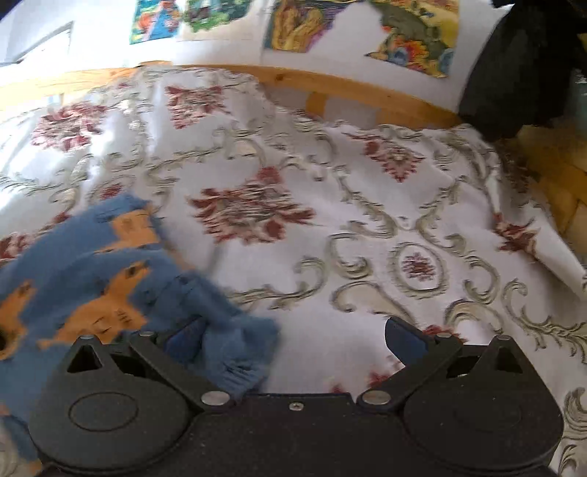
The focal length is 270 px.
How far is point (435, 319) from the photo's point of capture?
0.688 ft

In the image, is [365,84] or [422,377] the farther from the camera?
[365,84]

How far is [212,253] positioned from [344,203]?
204mm

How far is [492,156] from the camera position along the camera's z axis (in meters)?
0.378

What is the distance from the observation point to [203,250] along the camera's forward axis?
24.6 cm

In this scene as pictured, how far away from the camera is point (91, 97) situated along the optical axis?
378mm

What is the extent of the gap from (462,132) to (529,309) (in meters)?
0.418

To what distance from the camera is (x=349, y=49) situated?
0.605 meters

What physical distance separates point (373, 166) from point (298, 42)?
0.529 metres

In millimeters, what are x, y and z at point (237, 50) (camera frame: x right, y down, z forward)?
(-185, -620, 650)

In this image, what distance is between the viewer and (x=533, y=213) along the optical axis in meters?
0.274

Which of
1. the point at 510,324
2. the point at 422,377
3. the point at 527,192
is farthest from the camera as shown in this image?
the point at 527,192

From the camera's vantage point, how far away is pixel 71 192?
0.838ft

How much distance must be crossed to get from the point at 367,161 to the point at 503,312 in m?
0.298

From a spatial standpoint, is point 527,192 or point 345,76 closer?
point 527,192

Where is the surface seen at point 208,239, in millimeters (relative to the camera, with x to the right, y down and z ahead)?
(-89, -14, 260)

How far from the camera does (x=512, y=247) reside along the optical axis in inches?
10.46
